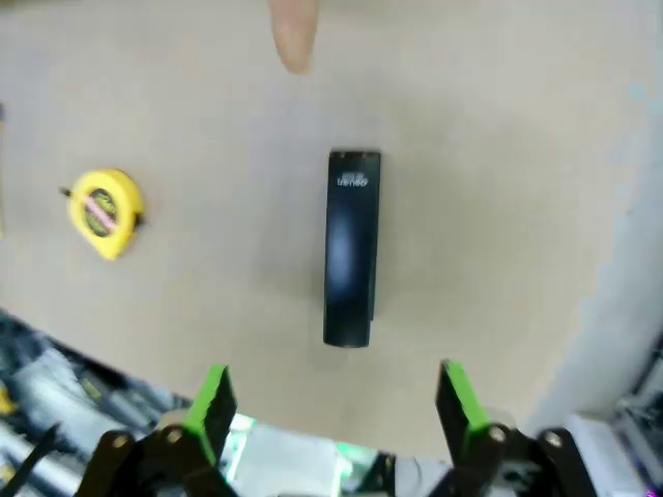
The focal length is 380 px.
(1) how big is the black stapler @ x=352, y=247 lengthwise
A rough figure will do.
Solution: Maybe 11 centimetres.
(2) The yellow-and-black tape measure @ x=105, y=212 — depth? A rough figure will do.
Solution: Close to 24 centimetres.
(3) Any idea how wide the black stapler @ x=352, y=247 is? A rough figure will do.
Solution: That'd be about 3 centimetres.
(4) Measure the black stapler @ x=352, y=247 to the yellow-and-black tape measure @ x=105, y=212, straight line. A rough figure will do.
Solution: 19 centimetres
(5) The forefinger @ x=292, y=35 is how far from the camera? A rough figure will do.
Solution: 21 centimetres, roughly.
